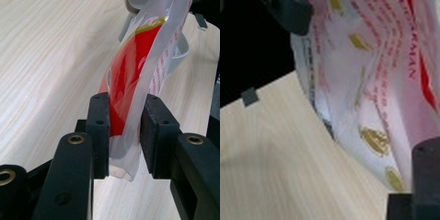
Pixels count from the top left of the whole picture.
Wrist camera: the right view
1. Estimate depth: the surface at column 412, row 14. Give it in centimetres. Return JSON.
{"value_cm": 10.8}
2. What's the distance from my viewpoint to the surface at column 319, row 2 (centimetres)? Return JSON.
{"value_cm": 20.0}
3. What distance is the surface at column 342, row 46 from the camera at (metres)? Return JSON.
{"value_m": 0.185}
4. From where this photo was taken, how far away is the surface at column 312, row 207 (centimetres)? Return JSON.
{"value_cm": 37.4}
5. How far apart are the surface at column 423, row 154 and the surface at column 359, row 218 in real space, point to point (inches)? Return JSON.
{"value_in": 9.9}
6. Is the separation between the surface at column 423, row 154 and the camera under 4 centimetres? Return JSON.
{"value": false}
